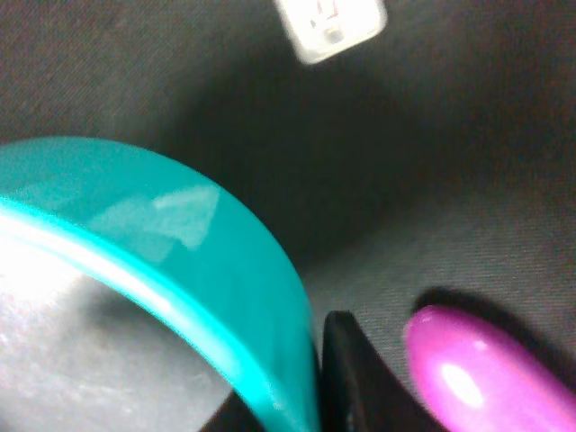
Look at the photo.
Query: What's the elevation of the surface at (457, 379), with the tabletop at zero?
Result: It's 3.6 cm up.
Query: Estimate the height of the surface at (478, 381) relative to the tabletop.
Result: It's 3.8 cm up.
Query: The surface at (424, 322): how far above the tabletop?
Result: It's 2.1 cm up.
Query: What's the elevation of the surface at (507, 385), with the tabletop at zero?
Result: It's 3.8 cm up.
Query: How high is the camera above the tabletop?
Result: It's 25.0 cm up.
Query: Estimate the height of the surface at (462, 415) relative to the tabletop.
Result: Its height is 3.8 cm.
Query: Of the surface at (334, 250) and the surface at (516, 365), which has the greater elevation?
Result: It's the surface at (516, 365).
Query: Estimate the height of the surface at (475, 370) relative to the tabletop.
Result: Its height is 3.6 cm.
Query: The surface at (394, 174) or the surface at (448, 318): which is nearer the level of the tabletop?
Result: It's the surface at (394, 174).
